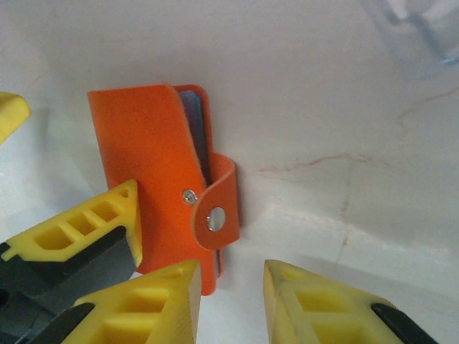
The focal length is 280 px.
> Forward gap along the gripper's axis between gripper tips and the orange card holder at (x=144, y=150)?
a. 10.8 centimetres
b. 5.2 centimetres
c. 2.5 centimetres
d. 1.2 centimetres
b. 5.2 centimetres
> Is the orange card holder at (x=144, y=150) found on the right side of the jaws from the camera's view?
a. Yes
b. No
b. No
> In the wrist camera image, does the gripper need to move up or down to point straight at the orange card holder at (x=144, y=150)?
a. down
b. up
b. up
